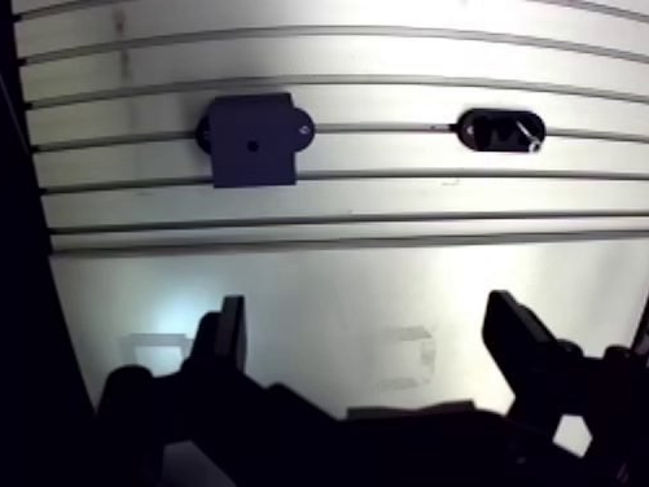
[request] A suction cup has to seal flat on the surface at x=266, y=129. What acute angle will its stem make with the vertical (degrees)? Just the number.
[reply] 2
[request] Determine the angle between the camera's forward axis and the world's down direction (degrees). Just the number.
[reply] 23
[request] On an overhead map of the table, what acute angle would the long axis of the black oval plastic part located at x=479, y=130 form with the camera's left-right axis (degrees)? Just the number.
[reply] 3
